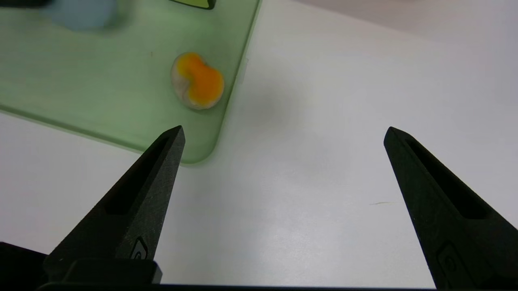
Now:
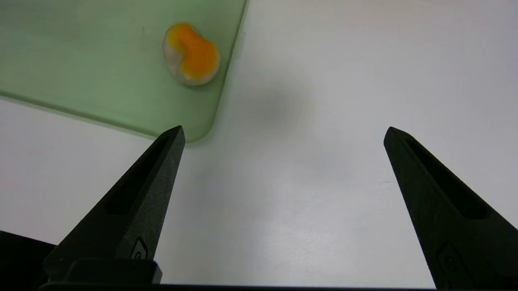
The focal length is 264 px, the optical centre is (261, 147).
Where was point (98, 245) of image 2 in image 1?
on the gripper
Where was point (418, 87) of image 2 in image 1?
[408, 116]
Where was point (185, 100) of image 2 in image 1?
[189, 122]
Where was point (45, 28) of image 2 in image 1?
[60, 51]
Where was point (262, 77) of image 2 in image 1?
[263, 103]
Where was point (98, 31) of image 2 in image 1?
[110, 55]
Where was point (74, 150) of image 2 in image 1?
[80, 166]
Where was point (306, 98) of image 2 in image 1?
[304, 124]
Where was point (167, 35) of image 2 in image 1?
[176, 63]
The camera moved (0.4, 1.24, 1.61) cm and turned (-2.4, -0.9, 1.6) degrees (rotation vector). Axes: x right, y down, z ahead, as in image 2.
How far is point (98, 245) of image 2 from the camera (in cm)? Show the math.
Same point in image 1: it moves with the camera, so can't triangulate
Estimated depth ≈ 6.2 cm
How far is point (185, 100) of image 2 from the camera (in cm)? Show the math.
Same point in image 1: (189, 122)
Lens distortion: small
Without the rotation = (189, 122) rotated by (2.4, 0.9, -1.6) degrees = (192, 113)
Parallax in y = 113 − 100 = 13 px
Pixels from centre = 113 − 147 = -34 px
Depth = (focal length × move down − pixels from centre × move ahead) / parallax = (264 × 1.24 − (-34) × 1.61) / 13 = (327.36 − (-54.74)) / 13 = 382.1 / 13 = 29.4 cm
